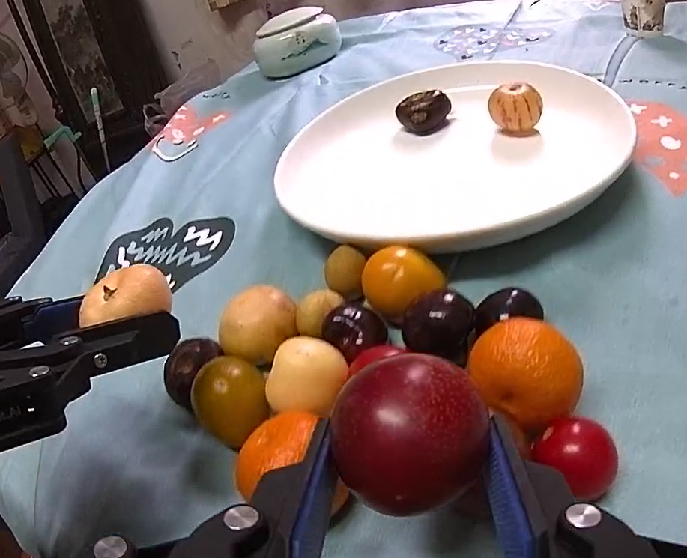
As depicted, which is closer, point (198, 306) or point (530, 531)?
point (530, 531)

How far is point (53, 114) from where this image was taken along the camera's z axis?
1784mm

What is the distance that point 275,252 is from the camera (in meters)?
0.312

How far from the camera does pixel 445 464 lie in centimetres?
9.3

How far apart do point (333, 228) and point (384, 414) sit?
0.162 metres

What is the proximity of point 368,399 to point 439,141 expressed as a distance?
283mm

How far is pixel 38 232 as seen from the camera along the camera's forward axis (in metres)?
1.833

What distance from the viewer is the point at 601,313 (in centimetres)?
19.1

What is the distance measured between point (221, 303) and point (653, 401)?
25.0 cm

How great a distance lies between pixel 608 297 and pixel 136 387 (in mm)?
273

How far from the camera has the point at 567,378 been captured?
0.144 m

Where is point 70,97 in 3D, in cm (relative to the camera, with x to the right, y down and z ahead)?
(-121.5, -79.6, 164.8)

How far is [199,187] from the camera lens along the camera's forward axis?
17.32 inches

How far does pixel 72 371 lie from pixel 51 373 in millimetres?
13

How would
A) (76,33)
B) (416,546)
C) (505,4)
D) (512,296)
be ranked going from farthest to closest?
(76,33) > (505,4) > (512,296) > (416,546)

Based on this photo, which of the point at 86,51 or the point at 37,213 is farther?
the point at 37,213

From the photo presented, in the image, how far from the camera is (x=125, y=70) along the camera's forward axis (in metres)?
1.501

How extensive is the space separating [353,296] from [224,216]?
0.591 feet

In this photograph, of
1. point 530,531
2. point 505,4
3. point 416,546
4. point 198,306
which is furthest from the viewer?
point 505,4

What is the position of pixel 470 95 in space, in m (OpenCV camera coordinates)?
(0.107, -0.163, 0.372)

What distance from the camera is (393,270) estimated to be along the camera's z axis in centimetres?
21.5

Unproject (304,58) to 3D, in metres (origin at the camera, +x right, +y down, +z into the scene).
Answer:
(-0.066, -0.323, 0.622)

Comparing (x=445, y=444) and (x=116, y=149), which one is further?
(x=116, y=149)
